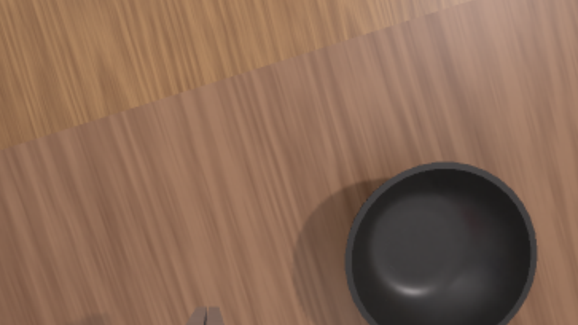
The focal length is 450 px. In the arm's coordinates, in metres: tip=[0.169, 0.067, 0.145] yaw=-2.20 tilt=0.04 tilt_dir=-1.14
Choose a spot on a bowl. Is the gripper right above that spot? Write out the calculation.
Bowl: pixel (440, 257)
Where the gripper would land: (213, 257)
Gap right in the image: about 0.116 m
Gap up in the image: about -0.003 m
Image right, in the arm's axes = (cos(yaw), sin(yaw)) = (cos(-2.20), sin(-2.20)) = (-0.589, -0.808)
Image up, in the arm's axes = (-sin(yaw), cos(yaw)) = (0.808, -0.589)
Move = gap right * image right + gap up * image up = 0.116 * (-0.589, -0.808) + (-0.003) * (0.808, -0.589) = (-0.071, -0.092) m
Goal = tip + move = (0.169, 0.067) + (-0.071, -0.092) = (0.098, -0.025) m
Length of the move = sqrt((-0.071)^2 + (-0.092)^2) = 0.116 m
Lined up (within 0.02 m)? 0.116 >= 0.02, so no
